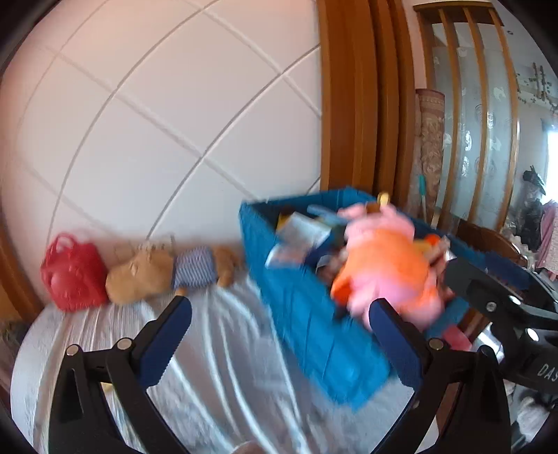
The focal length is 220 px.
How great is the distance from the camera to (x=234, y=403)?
35.9cm

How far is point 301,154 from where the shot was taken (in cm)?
78.7

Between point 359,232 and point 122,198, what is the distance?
0.73 meters

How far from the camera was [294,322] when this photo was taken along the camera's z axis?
35.1 cm

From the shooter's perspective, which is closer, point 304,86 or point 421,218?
point 304,86

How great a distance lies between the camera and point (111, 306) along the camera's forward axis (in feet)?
1.91

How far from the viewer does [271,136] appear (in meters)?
0.71

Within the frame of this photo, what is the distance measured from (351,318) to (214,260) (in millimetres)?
553

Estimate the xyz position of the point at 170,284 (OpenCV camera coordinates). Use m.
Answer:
(-0.356, 0.164, 0.635)

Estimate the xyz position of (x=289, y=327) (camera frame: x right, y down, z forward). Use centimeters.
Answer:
(2.2, 17.4, 38.0)

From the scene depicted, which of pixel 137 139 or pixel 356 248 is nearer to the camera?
pixel 356 248

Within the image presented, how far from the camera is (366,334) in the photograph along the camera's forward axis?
0.672 ft

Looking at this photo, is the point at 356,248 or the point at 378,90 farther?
the point at 378,90

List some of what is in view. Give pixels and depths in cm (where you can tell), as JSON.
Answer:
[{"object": "white panelled wall", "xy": [156, 122], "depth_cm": 54.0}, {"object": "blue storage box", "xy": [307, 315], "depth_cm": 29.6}, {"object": "cloth-covered table", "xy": [226, 366], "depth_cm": 44.9}, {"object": "striped shirt", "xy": [195, 268], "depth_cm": 66.6}, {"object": "orange dress", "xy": [384, 265], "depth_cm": 21.9}, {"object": "red toy handbag", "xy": [73, 273]}]

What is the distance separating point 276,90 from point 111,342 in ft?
3.32

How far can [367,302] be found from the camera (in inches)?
8.49

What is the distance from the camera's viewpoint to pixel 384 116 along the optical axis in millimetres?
683

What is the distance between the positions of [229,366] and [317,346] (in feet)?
0.96
